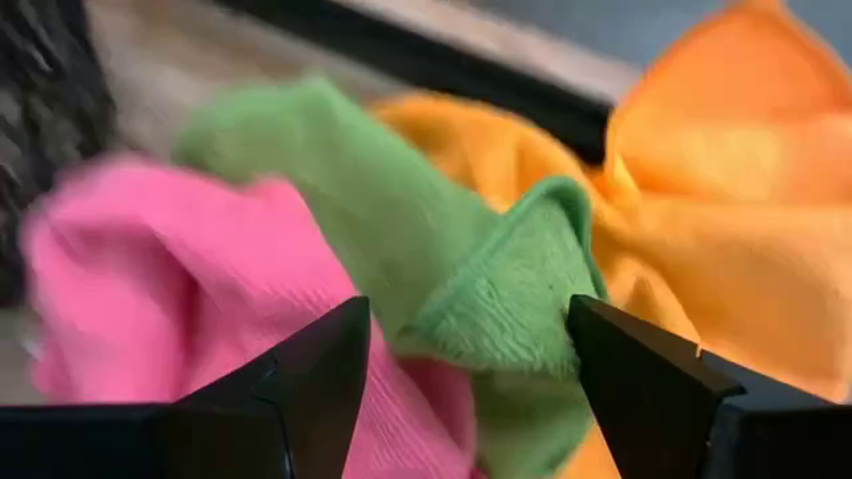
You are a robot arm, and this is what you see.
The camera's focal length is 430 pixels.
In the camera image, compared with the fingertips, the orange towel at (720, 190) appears higher.
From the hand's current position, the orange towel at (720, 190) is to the right.
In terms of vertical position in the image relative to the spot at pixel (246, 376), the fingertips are further up.
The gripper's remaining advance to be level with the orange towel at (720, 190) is 0.042 metres.
